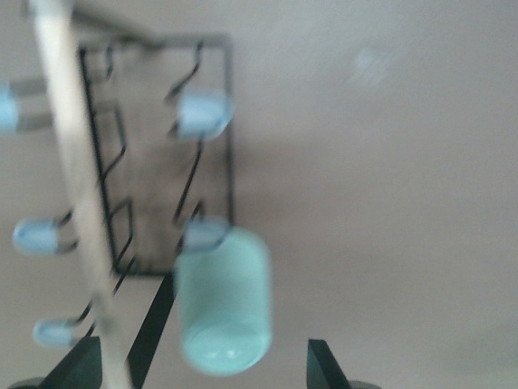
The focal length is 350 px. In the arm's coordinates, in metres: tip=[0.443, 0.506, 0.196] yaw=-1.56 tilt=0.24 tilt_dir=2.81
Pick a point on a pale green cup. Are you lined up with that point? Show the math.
Pale green cup: at (221, 304)
Going straight down, the gripper lands at: (219, 283)
Offset right in the image ~ 0.002 m
Offset up in the image ~ -0.009 m
Image right, in the arm's axes = (cos(yaw), sin(yaw)) = (cos(-1.56), sin(-1.56)) = (0.011, -1.000)
Image up, in the arm's axes = (-sin(yaw), cos(yaw)) = (1.000, 0.011)
Move = offset right * image right + offset up * image up = 0.002 * (0.011, -1.000) + (-0.009) * (1.000, 0.011) = (-0.009, -0.002) m
New position = tip + move = (0.443, 0.506) + (-0.009, -0.002) = (0.434, 0.504) m
Distance to move = sqrt((-0.009)**2 + (-0.002)**2) = 0.009 m
Lined up (within 0.02 m)? 0.009 < 0.02, so yes
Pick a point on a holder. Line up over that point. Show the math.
Holder: at (210, 127)
Going straight down, the gripper lands at: (219, 283)
Offset right in the image ~ -0.002 m
Offset up in the image ~ 0.095 m
Image right, in the arm's axes = (cos(yaw), sin(yaw)) = (cos(-1.56), sin(-1.56)) = (0.011, -1.000)
Image up, in the arm's axes = (-sin(yaw), cos(yaw)) = (1.000, 0.011)
Move = offset right * image right + offset up * image up = -0.002 * (0.011, -1.000) + 0.095 * (1.000, 0.011) = (0.095, 0.003) m
New position = tip + move = (0.443, 0.506) + (0.095, 0.003) = (0.538, 0.509) m
Distance to move = sqrt(0.095**2 + 0.003**2) = 0.095 m
Lined up before moving (within 0.02 m)? 0.095 >= 0.02, so no
